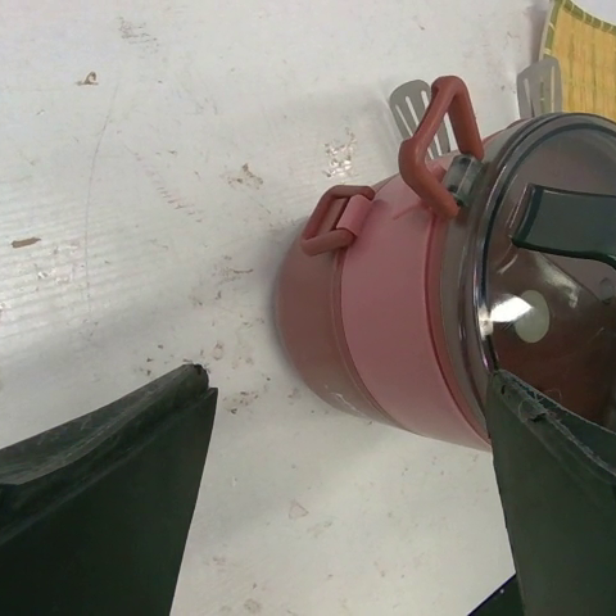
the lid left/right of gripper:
Right.
